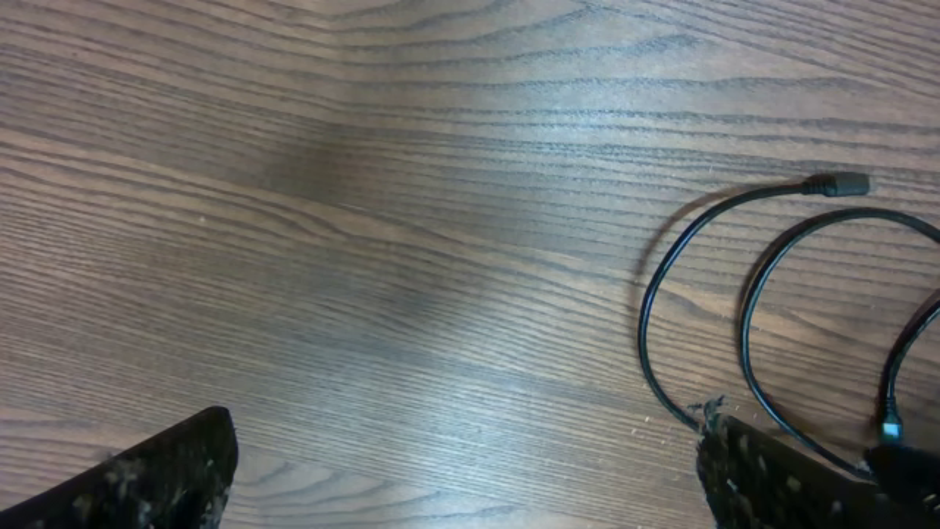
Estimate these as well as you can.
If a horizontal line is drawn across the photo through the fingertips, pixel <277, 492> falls below it.
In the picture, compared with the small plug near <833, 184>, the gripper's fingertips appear lower.
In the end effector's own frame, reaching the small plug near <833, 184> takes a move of 187 millimetres to the right, 2 millimetres up and 168 millimetres forward.
